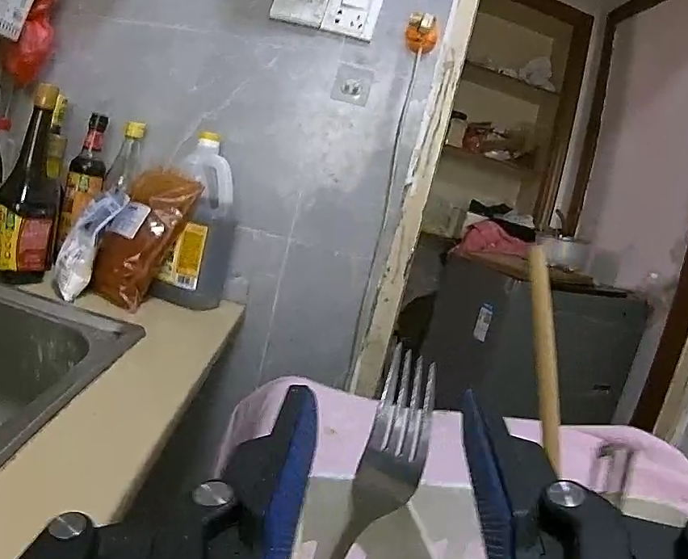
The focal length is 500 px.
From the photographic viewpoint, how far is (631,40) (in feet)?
5.27

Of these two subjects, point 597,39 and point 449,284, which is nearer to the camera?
point 449,284

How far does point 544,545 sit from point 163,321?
613 millimetres

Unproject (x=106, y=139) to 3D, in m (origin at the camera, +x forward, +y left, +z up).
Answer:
(0.743, 0.401, 0.231)

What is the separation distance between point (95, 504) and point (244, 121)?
628 mm

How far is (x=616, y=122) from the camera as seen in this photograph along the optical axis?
1.68 meters

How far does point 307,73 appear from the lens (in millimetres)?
743

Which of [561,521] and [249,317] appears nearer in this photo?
[561,521]

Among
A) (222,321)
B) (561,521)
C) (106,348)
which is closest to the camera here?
(561,521)

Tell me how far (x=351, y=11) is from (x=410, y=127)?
0.22 meters

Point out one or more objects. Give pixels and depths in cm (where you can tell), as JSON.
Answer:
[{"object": "wooden stick", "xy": [543, 359]}, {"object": "steel fork", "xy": [390, 456], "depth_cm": 16.4}, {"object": "counter", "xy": [123, 415], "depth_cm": 37.2}, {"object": "open doorway", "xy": [584, 132], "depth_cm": 190.0}, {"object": "pink cloth", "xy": [664, 473], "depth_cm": 42.8}]

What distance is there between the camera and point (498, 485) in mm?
84

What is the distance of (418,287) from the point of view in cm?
215.5

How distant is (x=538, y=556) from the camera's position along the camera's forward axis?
0.07 m

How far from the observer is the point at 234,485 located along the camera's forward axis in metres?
0.09

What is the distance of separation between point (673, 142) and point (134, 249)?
60.90 inches

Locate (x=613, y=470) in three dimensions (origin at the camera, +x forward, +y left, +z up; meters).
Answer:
(0.440, -0.280, -0.204)

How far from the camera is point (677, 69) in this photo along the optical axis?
4.234ft
